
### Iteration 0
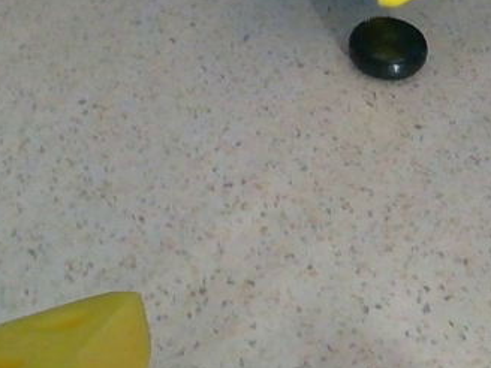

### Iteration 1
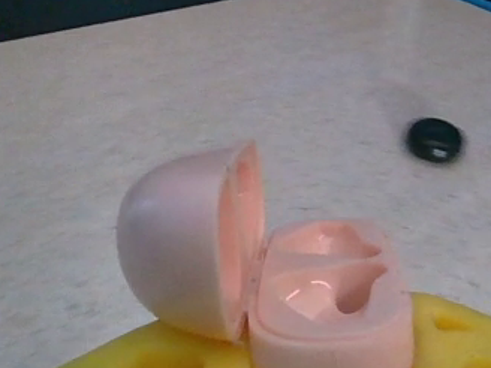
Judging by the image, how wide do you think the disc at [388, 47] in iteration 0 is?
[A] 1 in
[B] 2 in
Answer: B
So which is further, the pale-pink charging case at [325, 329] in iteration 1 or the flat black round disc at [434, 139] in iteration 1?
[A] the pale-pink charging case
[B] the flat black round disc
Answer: B
